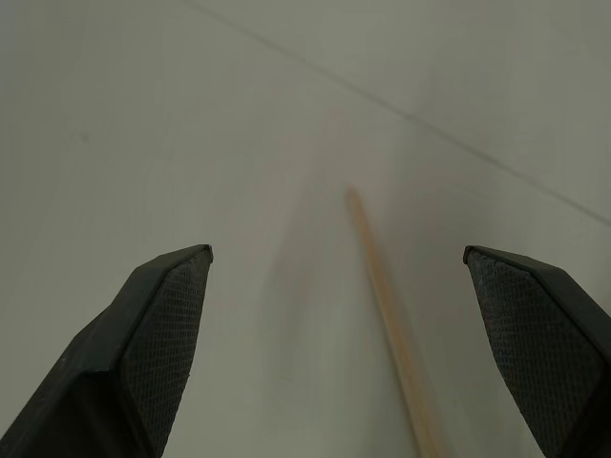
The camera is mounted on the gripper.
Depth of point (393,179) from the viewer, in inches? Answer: It's 7.8 inches away.
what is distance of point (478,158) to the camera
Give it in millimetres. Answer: The camera is 210 millimetres from point (478,158).
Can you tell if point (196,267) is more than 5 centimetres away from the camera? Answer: Yes.
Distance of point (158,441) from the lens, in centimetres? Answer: It's roughly 6.6 centimetres from the lens.
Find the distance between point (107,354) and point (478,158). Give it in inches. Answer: I get 8.2 inches.
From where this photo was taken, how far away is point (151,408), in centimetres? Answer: About 6.4 centimetres from the camera.
